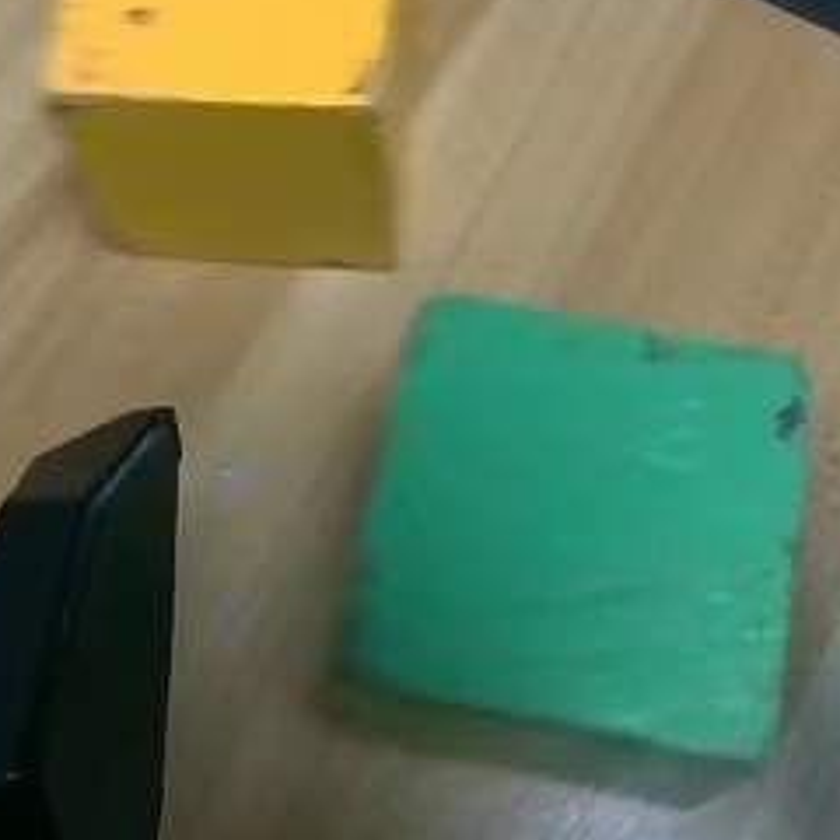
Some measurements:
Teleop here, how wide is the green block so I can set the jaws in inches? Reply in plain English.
The span of the green block from edge to edge is 1.5 inches.
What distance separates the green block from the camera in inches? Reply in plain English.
The photo places the green block at a depth of 5.1 inches.
